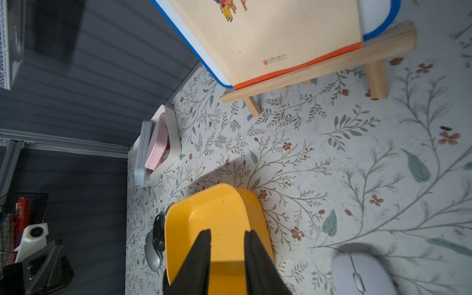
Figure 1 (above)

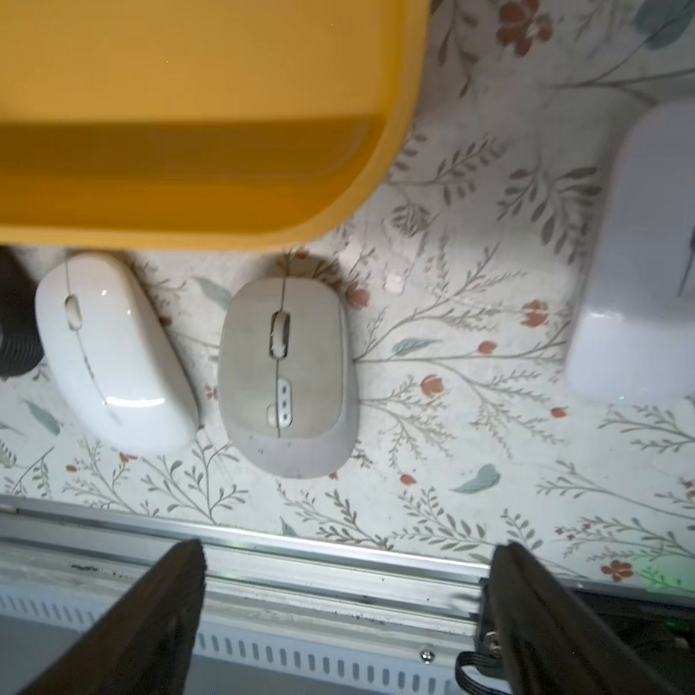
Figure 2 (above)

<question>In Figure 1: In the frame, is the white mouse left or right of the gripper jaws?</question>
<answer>right</answer>
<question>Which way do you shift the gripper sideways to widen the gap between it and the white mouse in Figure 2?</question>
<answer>left</answer>
